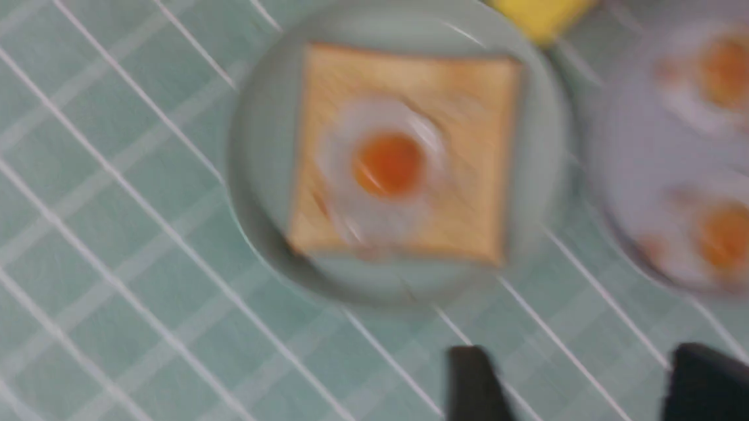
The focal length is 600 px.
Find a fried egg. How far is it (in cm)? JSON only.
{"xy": [382, 160], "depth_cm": 31.9}
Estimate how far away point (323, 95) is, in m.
0.32
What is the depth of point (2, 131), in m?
0.32
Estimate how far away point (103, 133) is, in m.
0.33
